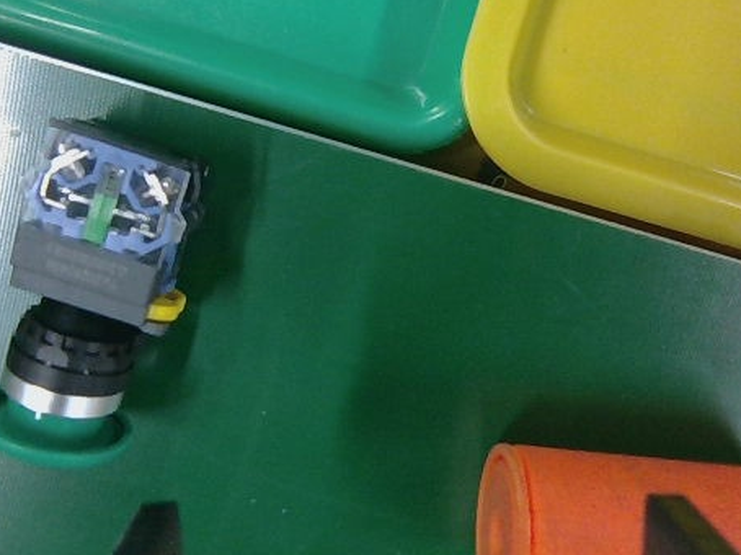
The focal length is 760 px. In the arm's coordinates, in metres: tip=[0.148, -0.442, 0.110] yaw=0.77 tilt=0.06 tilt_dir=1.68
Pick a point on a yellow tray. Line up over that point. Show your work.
Yellow tray: at (668, 57)
Going straight down, the gripper lands at: (389, 442)
Gap right in the image ~ 0.104 m
Gap up in the image ~ 0.112 m
Image right, in the arm's axes = (cos(yaw), sin(yaw)) = (cos(0.77), sin(0.77)) = (0.718, 0.696)
Image up, in the arm's axes = (-sin(yaw), cos(yaw)) = (-0.696, 0.718)
Move = gap right * image right + gap up * image up = 0.104 * (0.718, 0.696) + 0.112 * (-0.696, 0.718) = (-0.003, 0.153) m
Goal = tip + move = (0.148, -0.442) + (-0.003, 0.153) = (0.145, -0.289) m
Length of the move = sqrt((-0.003)**2 + 0.153**2) = 0.153 m
Already lined up (within 0.02 m)? 0.153 >= 0.02, so no
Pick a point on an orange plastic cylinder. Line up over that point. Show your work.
Orange plastic cylinder: at (560, 511)
Going straight down, the gripper lands at: (389, 442)
Gap right in the image ~ 0.036 m
Gap up in the image ~ -0.006 m
Image right, in the arm's axes = (cos(yaw), sin(yaw)) = (cos(0.77), sin(0.77)) = (0.718, 0.696)
Image up, in the arm's axes = (-sin(yaw), cos(yaw)) = (-0.696, 0.718)
Move = gap right * image right + gap up * image up = 0.036 * (0.718, 0.696) + (-0.006) * (-0.696, 0.718) = (0.030, 0.021) m
Goal = tip + move = (0.148, -0.442) + (0.030, 0.021) = (0.178, -0.421) m
Length of the move = sqrt(0.030**2 + 0.021**2) = 0.037 m
Already lined up (within 0.02 m)? 0.037 >= 0.02, so no
